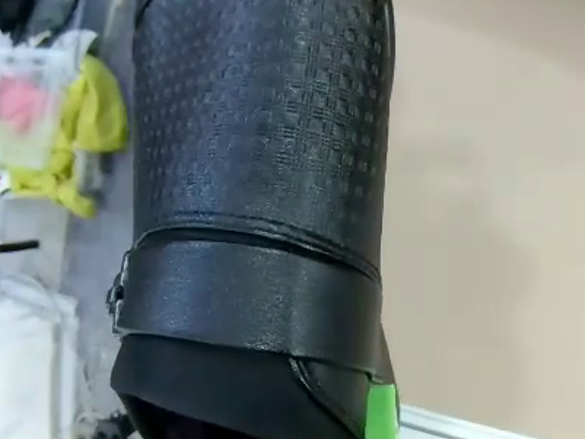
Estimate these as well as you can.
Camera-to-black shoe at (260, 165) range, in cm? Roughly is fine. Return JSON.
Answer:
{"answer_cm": 12}
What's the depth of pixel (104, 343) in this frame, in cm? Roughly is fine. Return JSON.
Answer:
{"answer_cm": 155}
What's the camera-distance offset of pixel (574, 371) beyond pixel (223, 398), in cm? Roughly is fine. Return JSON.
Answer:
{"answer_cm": 23}
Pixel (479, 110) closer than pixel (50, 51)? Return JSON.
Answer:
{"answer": true}
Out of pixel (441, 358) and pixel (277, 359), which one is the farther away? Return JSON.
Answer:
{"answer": "pixel (441, 358)"}
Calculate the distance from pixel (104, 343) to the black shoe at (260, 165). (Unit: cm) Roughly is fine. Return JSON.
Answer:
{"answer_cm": 159}
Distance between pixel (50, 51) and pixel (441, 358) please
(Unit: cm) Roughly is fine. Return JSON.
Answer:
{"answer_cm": 139}
